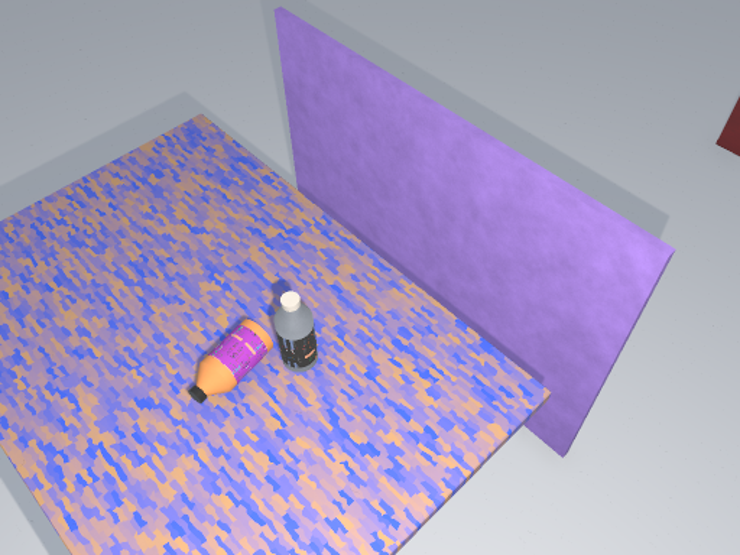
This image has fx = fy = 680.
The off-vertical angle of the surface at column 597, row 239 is 0 deg.
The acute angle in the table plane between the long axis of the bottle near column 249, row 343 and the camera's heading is 37 deg.
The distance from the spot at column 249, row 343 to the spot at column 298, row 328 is 108 mm.
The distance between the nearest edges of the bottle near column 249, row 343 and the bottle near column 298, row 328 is 12 mm.
